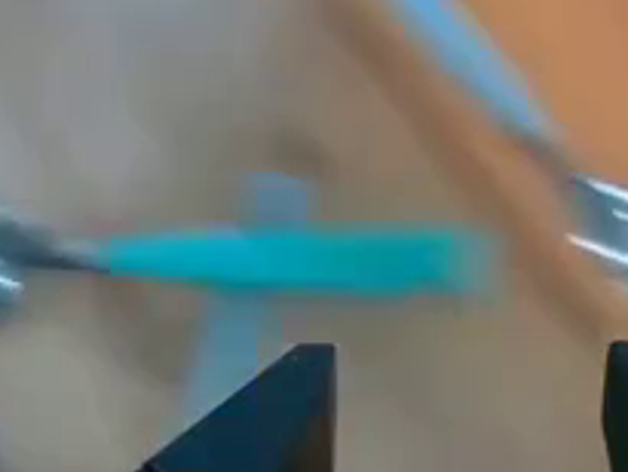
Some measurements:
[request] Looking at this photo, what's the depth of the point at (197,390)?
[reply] Around 29.1 cm
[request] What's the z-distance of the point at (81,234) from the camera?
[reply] Around 32.2 cm
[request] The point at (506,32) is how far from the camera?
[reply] Around 31.0 cm
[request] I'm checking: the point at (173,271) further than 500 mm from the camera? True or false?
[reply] False
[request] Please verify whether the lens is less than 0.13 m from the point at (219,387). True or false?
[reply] False
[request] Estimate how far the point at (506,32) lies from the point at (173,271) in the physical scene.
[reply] Around 12.6 cm
